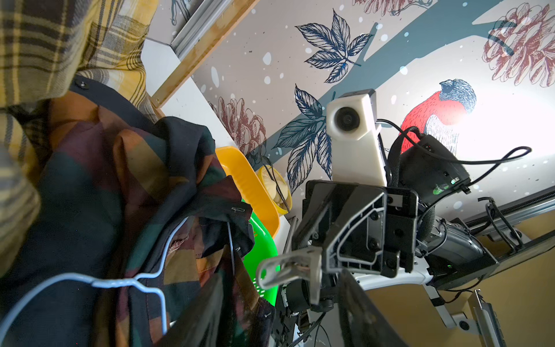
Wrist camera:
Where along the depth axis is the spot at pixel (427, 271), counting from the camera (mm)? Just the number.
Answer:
385
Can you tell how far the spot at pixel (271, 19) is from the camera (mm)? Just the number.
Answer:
608
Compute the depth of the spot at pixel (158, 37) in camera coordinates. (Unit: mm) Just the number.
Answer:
629
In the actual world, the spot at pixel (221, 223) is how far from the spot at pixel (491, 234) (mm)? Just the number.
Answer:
737
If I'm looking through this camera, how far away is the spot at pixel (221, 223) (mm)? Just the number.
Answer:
314
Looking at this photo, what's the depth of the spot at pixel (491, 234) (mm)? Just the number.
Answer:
546
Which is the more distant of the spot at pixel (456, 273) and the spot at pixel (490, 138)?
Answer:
spot at pixel (490, 138)
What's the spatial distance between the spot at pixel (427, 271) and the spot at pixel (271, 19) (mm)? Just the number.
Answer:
738
